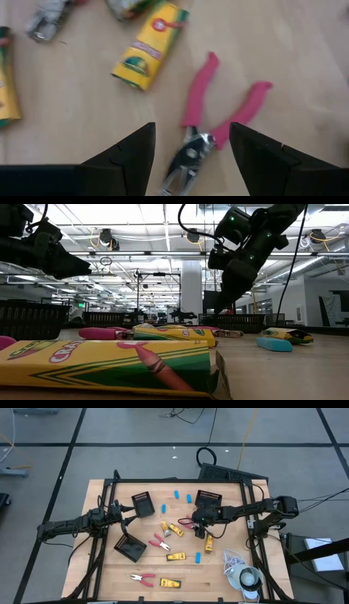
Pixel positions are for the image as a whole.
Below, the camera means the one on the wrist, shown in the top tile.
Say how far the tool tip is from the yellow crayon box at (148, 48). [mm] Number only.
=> 95
